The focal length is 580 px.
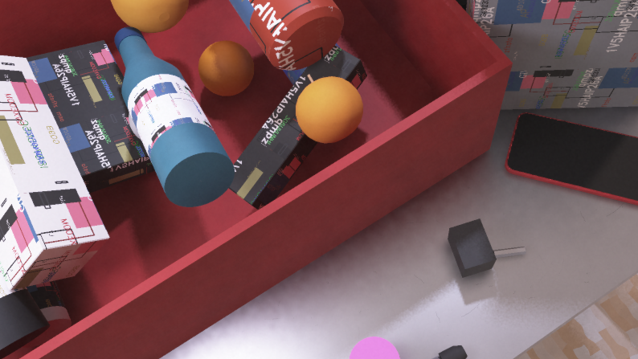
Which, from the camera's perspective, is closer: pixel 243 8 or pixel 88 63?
pixel 243 8

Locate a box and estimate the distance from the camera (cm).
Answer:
(285,135), 57.0 cm

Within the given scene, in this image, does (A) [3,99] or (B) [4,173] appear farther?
(A) [3,99]

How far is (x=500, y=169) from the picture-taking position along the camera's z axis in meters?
0.618

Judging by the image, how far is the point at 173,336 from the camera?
1.879 feet

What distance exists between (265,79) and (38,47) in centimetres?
27.5

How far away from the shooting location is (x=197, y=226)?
25.50 inches

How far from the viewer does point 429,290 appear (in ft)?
1.917

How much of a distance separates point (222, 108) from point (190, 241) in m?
0.164

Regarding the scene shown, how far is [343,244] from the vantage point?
2.021 feet

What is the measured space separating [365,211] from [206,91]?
265 mm

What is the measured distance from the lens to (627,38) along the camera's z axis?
1.670ft

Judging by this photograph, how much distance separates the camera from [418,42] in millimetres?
619

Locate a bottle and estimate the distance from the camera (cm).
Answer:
(172, 125), 48.8 cm

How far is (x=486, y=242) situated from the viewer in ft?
1.815

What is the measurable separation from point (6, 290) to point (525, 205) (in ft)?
1.652

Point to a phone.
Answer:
[586, 159]

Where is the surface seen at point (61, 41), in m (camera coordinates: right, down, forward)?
(-0.313, -0.168, 0.719)

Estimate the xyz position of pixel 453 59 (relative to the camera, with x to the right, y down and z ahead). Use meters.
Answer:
(0.128, -0.115, 0.556)

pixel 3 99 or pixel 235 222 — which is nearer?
pixel 3 99
